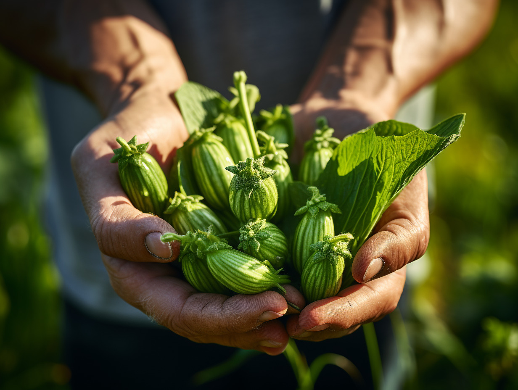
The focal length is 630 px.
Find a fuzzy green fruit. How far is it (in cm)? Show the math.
Pixel: (279, 169)
Edges: (263, 131), (285, 215)
Span in the image = √((285 − 263)² + (215 − 131)²) = 87 px
Real span ≈ 4.8 cm
Depth = focal length × real span ÷ span in the image = 630 × 4.8 ÷ 87 = 34.8 cm
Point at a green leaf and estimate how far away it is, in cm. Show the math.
Pixel: (379, 169)
Edges: (334, 215), (464, 114)
Span in the image = √((464 − 334)² + (215 − 114)²) = 165 px
Real span ≈ 8.7 cm
Depth = focal length × real span ÷ span in the image = 630 × 8.7 ÷ 165 = 33.2 cm
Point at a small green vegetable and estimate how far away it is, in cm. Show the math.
Pixel: (232, 263)
Edges: (165, 233), (285, 291)
Span in the image = √((285 − 165)² + (291 − 233)²) = 133 px
Real span ≈ 6.3 cm
Depth = focal length × real span ÷ span in the image = 630 × 6.3 ÷ 133 = 29.8 cm
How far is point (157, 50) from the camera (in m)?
0.43
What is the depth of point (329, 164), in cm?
35.1
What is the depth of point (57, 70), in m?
0.45
